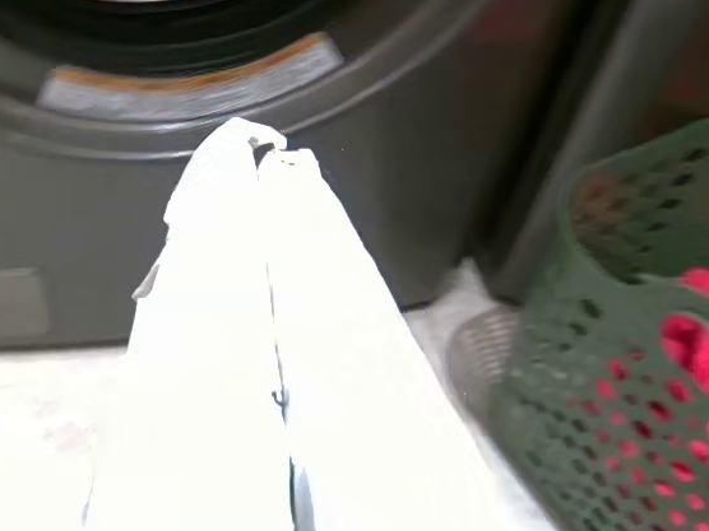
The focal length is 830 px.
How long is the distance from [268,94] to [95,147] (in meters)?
0.151

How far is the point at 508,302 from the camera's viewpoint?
3.240ft

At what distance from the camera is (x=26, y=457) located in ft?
2.489

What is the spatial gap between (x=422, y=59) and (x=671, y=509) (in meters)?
0.389

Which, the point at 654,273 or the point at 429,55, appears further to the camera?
the point at 654,273

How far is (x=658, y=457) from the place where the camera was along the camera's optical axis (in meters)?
0.686

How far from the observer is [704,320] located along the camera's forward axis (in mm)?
585

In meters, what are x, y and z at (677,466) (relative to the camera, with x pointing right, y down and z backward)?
(0.226, 0.143, -0.673)

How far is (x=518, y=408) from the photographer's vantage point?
0.838 m

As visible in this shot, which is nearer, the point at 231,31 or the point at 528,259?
the point at 231,31

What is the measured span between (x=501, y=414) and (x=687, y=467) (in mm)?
222

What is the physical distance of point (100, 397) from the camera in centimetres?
81.1

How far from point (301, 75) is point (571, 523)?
0.470m

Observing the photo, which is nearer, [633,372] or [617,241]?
[633,372]

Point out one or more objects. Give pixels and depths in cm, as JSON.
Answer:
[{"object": "basket", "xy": [587, 380], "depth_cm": 73.1}]

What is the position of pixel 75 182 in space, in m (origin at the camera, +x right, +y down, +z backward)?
(-0.241, -0.072, -0.691)

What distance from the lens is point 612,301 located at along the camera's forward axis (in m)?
0.666

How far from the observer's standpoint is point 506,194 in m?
0.882
